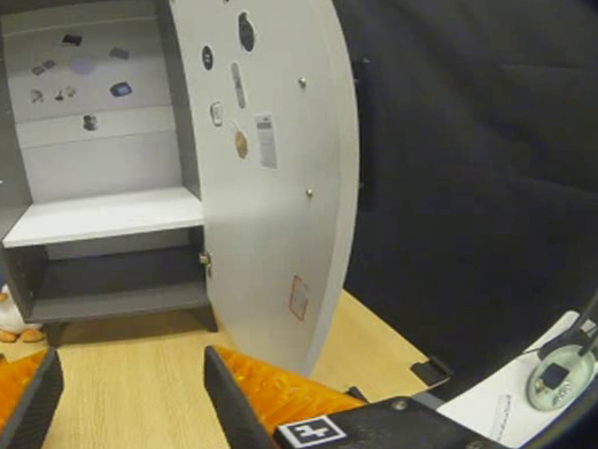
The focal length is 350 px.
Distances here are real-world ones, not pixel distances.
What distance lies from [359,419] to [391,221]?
1.253 meters

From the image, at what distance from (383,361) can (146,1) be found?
1.118 meters

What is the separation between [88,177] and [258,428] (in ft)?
2.890

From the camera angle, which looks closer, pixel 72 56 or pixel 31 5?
pixel 31 5

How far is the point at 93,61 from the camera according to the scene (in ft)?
2.153

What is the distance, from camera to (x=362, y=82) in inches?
45.98

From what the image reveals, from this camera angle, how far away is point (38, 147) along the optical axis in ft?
2.144

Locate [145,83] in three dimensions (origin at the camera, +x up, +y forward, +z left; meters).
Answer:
(0.416, 0.756, 0.352)

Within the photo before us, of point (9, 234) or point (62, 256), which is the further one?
point (62, 256)

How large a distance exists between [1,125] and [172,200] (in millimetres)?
442

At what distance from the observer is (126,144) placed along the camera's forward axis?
2.595ft

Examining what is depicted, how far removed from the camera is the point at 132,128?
0.783m

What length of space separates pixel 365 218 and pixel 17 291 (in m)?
1.178

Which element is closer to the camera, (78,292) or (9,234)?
(9,234)

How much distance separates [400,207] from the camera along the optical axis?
1256mm

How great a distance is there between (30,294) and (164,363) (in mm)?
354

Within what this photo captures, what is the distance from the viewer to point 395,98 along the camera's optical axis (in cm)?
112.8

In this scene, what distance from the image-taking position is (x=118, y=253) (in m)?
0.891

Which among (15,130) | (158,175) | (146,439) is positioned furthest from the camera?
(158,175)

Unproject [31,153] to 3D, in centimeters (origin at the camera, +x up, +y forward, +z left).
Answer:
(21.4, 64.6, 63.0)

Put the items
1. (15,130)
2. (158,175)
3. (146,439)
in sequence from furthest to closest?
(158,175) > (15,130) > (146,439)

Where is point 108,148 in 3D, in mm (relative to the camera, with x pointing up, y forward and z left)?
(227, 766, 468)

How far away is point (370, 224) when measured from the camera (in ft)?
4.379
